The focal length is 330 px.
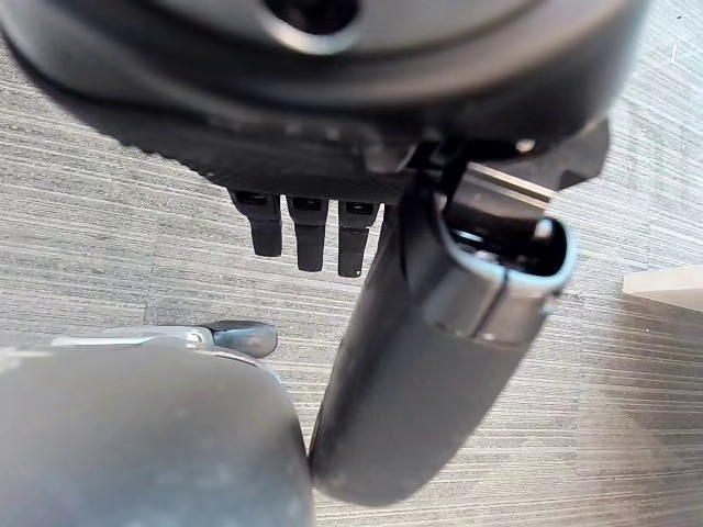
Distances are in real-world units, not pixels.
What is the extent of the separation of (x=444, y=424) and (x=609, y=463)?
1037 mm

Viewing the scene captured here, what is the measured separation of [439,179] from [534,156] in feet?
0.056

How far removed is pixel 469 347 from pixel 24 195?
2.492 ft

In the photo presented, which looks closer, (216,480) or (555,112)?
(555,112)

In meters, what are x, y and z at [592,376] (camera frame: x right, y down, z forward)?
(0.561, 0.248, 0.836)

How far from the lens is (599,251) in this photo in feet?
2.841

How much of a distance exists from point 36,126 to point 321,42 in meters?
0.769

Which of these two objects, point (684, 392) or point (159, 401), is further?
point (684, 392)

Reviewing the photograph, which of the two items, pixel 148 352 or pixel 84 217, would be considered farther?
pixel 84 217

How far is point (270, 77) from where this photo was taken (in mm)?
49

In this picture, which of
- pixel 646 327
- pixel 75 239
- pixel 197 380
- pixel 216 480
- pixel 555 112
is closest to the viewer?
pixel 555 112

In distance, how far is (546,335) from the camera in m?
0.804

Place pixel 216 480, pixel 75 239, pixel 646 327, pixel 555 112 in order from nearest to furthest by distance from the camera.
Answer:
pixel 555 112
pixel 216 480
pixel 75 239
pixel 646 327

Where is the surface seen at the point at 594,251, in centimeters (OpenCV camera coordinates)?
(58.4, -6.3, 86.2)

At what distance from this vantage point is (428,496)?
69.9cm

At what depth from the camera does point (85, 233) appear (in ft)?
1.834

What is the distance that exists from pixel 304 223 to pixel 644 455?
1.154 m

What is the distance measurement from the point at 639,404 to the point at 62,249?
1.314 meters

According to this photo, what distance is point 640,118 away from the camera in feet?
3.115

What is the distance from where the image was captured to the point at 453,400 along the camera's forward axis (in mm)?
84

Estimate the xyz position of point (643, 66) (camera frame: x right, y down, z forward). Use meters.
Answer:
(0.806, -0.615, 0.970)

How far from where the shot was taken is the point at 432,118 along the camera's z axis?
5.2 centimetres

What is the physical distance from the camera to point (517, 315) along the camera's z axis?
6.1cm
